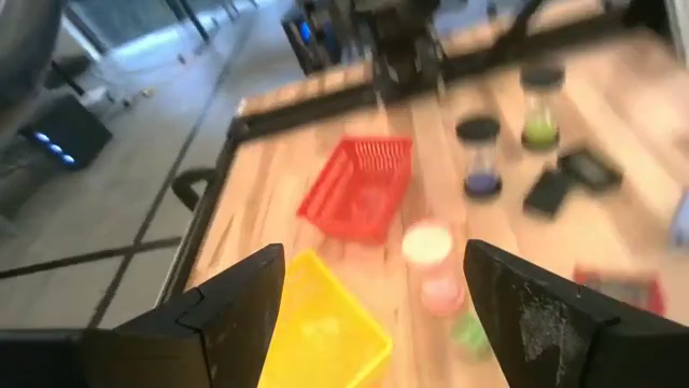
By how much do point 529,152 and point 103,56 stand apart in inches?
234.07

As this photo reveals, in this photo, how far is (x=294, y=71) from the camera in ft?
9.540

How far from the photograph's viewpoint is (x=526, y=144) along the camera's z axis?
17.99 inches

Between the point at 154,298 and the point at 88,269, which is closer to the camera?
the point at 154,298

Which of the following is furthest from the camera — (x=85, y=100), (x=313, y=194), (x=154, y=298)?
(x=85, y=100)

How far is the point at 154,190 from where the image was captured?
97.16 inches

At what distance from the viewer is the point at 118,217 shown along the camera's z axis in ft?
7.862

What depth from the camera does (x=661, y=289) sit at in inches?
11.91

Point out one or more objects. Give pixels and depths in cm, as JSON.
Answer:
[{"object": "pink hourglass", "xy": [427, 264], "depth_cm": 28.8}, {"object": "red basket", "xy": [361, 189], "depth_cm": 51.4}, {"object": "yellow basket", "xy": [318, 330], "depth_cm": 38.7}]

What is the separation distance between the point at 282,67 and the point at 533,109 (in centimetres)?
293.7

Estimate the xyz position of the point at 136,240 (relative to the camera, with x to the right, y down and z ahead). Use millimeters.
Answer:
(-1302, 266, 2139)

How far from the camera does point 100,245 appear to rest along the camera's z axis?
7.360 feet

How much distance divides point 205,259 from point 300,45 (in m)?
2.127

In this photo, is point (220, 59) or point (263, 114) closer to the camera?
point (263, 114)

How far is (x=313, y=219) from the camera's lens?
0.429m

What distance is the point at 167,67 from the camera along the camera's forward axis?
13.879 ft

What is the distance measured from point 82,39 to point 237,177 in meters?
5.558

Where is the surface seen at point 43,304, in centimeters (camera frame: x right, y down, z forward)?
(-179.2, 63.0, 203.8)
